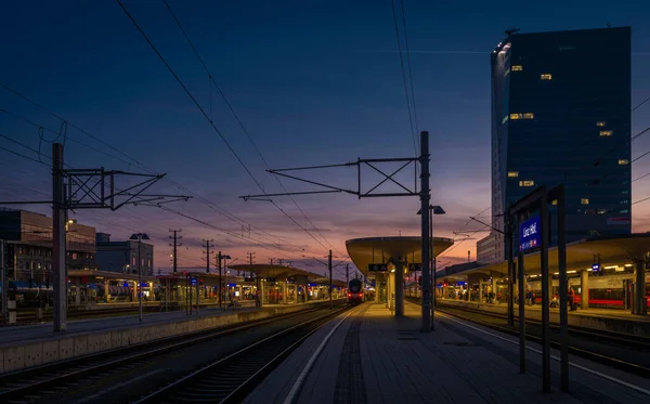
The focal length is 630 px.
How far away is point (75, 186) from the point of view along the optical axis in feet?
78.4

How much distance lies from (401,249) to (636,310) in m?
15.7

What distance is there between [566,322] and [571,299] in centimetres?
4238

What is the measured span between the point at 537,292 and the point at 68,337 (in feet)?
192

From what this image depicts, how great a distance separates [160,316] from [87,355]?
63.7 feet

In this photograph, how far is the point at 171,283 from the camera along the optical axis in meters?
64.5

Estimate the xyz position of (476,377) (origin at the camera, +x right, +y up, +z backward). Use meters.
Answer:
(3.21, -3.73, -13.30)

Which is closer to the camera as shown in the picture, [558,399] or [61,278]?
[558,399]

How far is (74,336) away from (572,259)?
39.0 m

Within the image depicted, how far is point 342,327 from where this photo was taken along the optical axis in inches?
1240

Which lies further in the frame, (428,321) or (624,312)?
(624,312)

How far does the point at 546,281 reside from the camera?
10742 mm

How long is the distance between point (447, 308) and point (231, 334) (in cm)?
4411

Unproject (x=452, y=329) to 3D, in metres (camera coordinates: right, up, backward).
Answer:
(5.97, -5.99, -29.36)

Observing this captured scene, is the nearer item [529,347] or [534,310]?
[529,347]

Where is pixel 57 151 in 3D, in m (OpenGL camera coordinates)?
(-10.18, 1.94, -23.86)

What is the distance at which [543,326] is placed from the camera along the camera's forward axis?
1096 centimetres

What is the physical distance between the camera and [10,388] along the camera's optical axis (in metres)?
13.7

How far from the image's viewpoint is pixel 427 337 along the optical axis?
24.5 metres

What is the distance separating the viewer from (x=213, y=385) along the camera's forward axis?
14.3 metres

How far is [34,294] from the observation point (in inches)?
2387

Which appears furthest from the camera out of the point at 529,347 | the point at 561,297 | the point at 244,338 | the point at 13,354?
the point at 244,338

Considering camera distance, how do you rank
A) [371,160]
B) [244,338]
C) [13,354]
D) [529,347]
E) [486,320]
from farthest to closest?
[486,320] → [244,338] → [371,160] → [529,347] → [13,354]
